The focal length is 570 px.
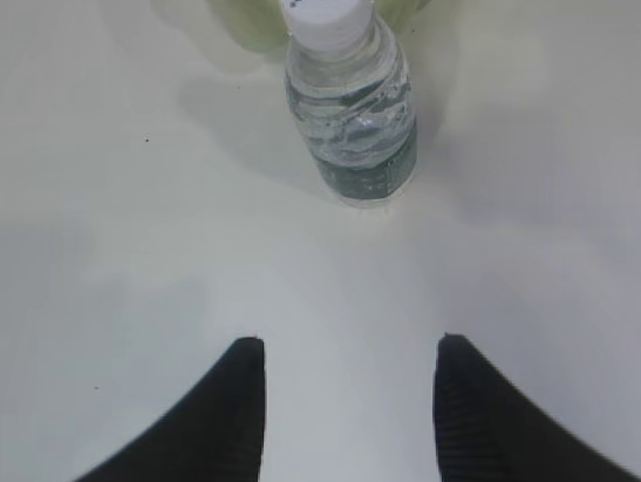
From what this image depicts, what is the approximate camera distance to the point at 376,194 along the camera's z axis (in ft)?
1.050

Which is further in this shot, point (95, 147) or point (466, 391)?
point (95, 147)

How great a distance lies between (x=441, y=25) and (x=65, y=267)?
0.293m

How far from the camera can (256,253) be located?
0.363 m

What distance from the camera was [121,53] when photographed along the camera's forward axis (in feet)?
1.365

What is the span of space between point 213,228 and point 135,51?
148mm

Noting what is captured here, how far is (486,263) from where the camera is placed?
1.101 ft

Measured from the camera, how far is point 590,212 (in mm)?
332

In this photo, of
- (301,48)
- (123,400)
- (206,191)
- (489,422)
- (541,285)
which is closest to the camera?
(489,422)

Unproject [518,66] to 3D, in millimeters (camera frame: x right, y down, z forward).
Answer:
(126, -111, 361)

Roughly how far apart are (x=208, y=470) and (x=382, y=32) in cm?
18.5

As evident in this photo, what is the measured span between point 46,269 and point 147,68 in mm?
153

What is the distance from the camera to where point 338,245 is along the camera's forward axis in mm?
354

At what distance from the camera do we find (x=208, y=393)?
9.4cm

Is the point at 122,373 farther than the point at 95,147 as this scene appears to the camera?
No

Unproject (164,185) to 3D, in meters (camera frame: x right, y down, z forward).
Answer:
(-0.103, -0.037, 0.385)

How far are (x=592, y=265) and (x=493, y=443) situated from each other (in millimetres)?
275

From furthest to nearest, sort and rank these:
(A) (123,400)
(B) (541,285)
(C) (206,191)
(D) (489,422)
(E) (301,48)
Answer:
(C) (206,191) > (A) (123,400) > (B) (541,285) > (E) (301,48) > (D) (489,422)

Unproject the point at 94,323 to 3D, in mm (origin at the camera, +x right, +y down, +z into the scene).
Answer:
(-142, 51, 371)

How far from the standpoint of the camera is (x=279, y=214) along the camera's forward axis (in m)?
0.366

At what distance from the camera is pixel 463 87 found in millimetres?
364

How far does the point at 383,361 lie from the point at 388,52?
18.0cm

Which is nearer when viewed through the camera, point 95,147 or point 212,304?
point 212,304
